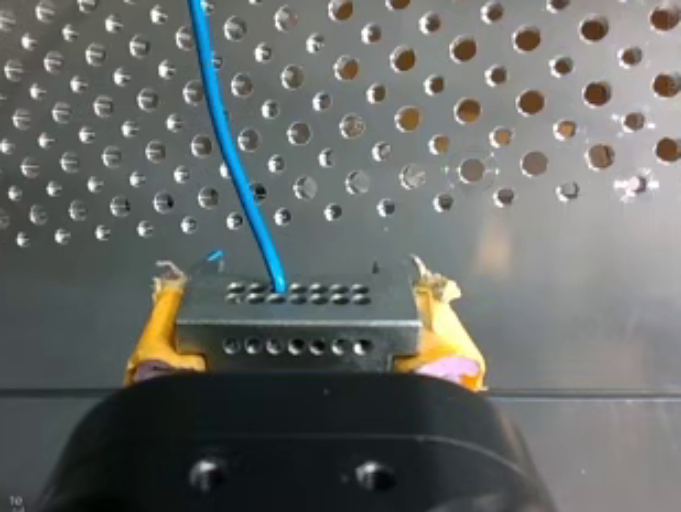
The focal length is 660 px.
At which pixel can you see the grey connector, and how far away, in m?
(294, 307), 0.118 m

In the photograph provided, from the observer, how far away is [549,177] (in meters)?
0.225

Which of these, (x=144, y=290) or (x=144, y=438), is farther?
(x=144, y=290)

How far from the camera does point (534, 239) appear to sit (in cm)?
22.9

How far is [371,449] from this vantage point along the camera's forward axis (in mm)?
76

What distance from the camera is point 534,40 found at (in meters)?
0.221

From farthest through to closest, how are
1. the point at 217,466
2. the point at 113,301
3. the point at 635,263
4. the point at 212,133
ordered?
the point at 113,301
the point at 212,133
the point at 635,263
the point at 217,466

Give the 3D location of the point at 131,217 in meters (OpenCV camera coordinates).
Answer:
(-0.085, -0.016, 0.265)

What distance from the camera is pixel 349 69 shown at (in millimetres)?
237

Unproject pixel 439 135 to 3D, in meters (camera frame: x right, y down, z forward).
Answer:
(0.034, -0.041, 0.231)

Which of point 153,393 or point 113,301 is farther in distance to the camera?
point 113,301

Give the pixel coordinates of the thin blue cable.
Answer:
[232, 157]

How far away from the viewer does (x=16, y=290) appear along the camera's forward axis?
0.284m

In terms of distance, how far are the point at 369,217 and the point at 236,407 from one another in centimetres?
16.5

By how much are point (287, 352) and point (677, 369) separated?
163 millimetres

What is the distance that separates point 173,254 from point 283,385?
18.8cm

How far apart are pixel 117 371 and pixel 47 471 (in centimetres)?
6.5

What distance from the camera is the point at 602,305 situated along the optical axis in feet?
0.747

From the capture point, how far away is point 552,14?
21.7cm
